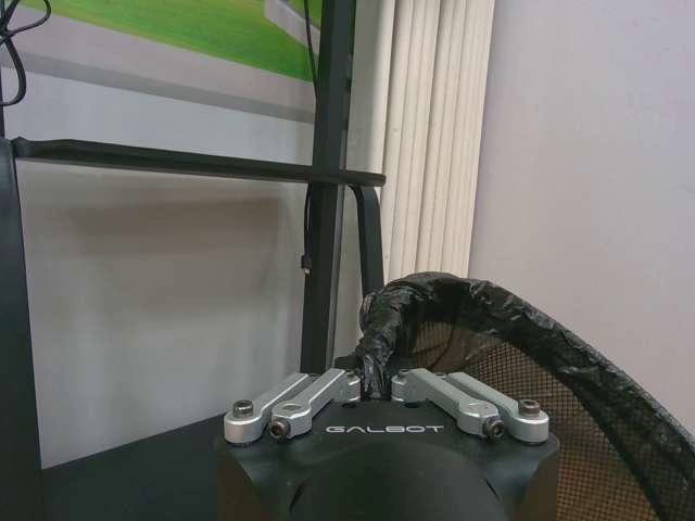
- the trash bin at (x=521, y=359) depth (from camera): 11.5 inches
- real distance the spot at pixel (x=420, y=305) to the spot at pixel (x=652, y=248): 31.7 inches
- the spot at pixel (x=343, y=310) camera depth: 37.9 inches
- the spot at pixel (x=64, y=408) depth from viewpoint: 27.9 inches
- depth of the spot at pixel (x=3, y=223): 16.2 inches
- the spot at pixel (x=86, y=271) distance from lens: 27.4 inches
